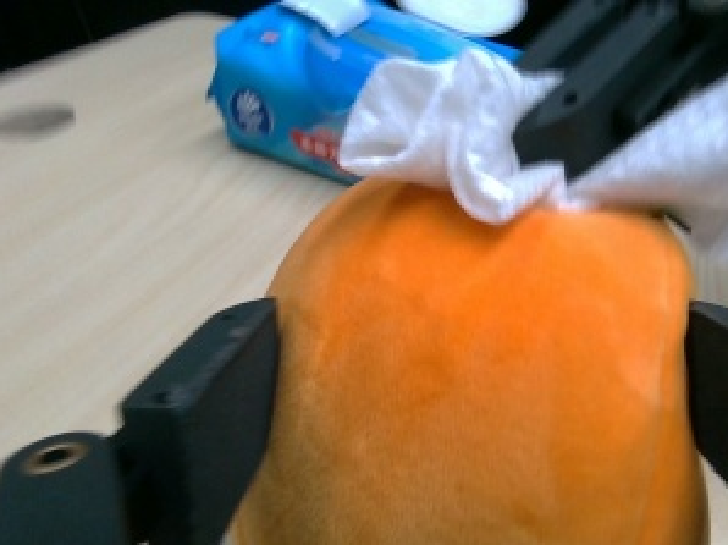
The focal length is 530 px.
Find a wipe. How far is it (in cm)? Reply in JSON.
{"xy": [438, 113], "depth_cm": 9.3}
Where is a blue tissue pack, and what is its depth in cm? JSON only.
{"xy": [291, 74], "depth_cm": 28.7}
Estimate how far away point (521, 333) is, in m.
0.079
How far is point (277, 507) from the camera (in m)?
0.083
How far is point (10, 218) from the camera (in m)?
0.281
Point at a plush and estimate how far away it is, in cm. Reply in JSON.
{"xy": [482, 460], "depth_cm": 7.5}
